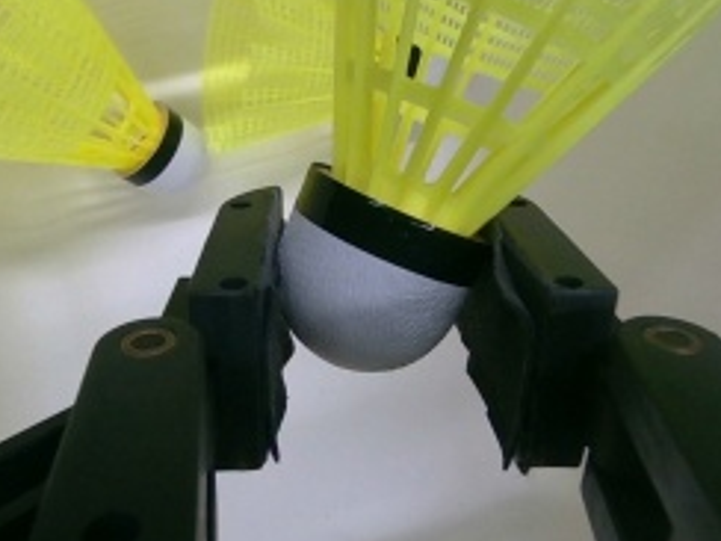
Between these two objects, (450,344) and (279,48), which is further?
(450,344)

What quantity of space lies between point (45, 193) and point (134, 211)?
1.16 inches

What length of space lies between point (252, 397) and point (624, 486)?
47 millimetres

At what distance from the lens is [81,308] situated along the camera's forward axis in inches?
8.19

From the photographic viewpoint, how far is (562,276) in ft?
0.276

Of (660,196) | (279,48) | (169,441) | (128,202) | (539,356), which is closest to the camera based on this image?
(169,441)

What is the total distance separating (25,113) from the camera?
0.158m

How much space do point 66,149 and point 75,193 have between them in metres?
0.043

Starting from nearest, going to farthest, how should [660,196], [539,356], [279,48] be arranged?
1. [539,356]
2. [279,48]
3. [660,196]

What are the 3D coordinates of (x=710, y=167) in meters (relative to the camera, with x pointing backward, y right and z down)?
(-0.254, 0.136, -0.040)

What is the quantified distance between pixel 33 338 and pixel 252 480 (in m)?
0.086

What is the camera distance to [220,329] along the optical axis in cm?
8.1

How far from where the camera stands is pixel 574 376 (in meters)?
0.083

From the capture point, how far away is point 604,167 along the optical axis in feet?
0.811

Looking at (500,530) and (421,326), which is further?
(500,530)

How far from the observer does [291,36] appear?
0.566 feet

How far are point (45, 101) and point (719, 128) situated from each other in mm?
241

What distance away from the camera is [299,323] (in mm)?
99

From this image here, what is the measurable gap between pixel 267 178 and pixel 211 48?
0.049 m

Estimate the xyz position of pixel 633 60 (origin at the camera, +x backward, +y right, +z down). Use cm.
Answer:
(-7.8, 3.3, -2.5)

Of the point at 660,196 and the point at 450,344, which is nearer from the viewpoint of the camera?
the point at 450,344

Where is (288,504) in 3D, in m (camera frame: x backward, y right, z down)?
(-0.214, -0.024, 0.078)

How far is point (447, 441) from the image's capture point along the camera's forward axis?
225 millimetres
